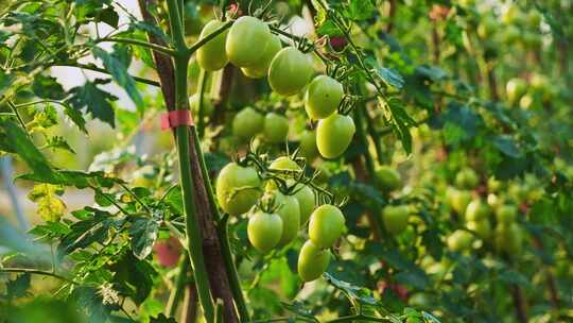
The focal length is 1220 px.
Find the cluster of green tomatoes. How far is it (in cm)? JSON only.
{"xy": [252, 182], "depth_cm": 123.2}
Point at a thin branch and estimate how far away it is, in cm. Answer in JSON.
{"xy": [106, 72], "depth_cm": 125.5}
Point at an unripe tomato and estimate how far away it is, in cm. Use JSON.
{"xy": [288, 216], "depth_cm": 124.8}
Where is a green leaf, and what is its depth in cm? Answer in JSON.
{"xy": [120, 75], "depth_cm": 116.0}
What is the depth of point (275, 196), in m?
1.24
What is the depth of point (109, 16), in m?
1.35
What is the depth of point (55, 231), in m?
1.35
